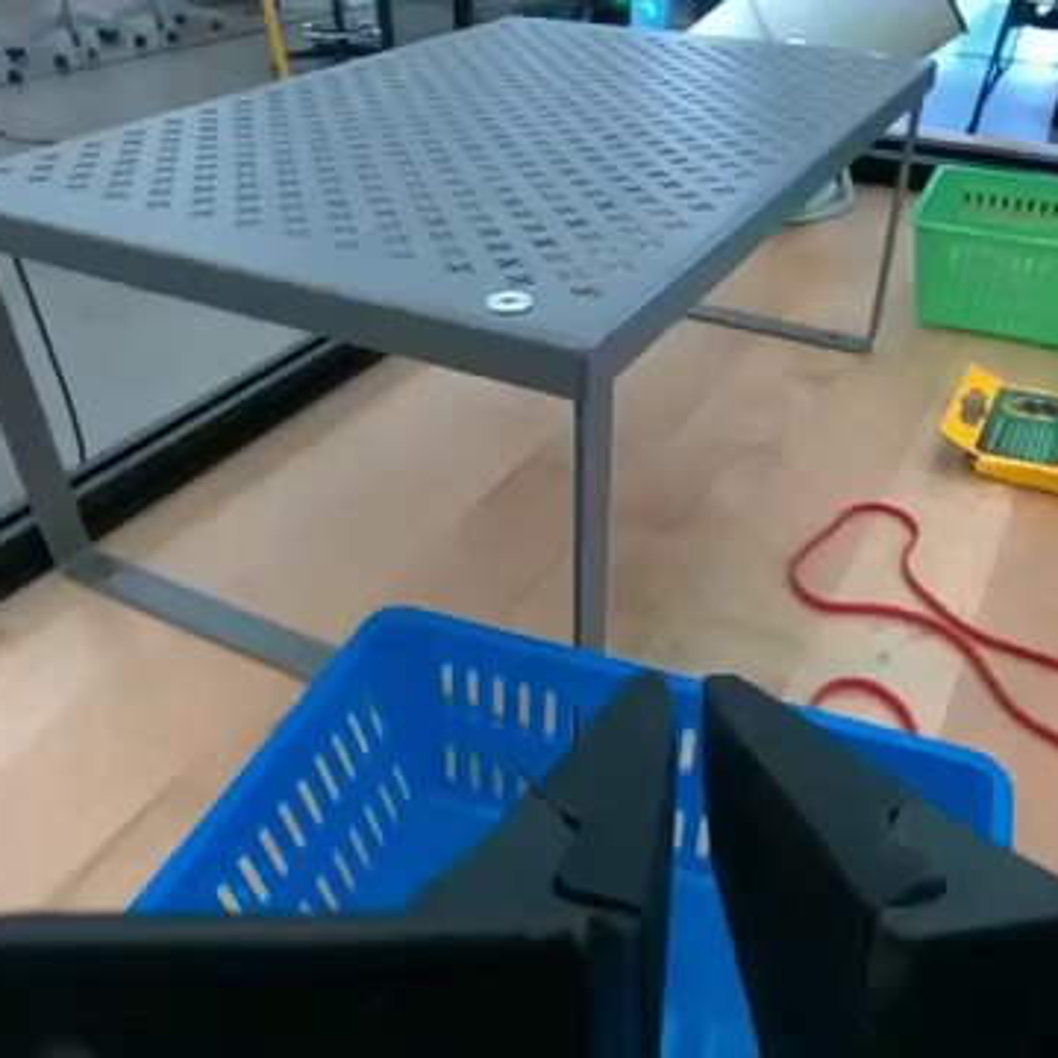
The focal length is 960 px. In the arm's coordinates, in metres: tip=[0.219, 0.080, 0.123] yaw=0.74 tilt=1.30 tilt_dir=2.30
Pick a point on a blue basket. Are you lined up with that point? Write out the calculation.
Blue basket: at (421, 733)
Where the gripper would land if it went straight down: below the image
Offset right in the image ≈ -0.055 m
Offset up in the image ≈ 0.092 m
Image right, in the arm's axes = (cos(yaw), sin(yaw)) = (cos(0.74), sin(0.74)) = (0.738, 0.674)
Image up, in the arm's axes = (-sin(yaw), cos(yaw)) = (-0.674, 0.738)
Move = offset right × image right + offset up × image up = -0.055 × (0.738, 0.674) + 0.092 × (-0.674, 0.738) = (-0.103, 0.031) m
Target = tip + move = (0.219, 0.080) + (-0.103, 0.031) = (0.116, 0.111) m
Distance to move = √((-0.103)² + 0.031²) = 0.108 m
Lined up (within 0.02 m)? 0.108 ≥ 0.02, so no
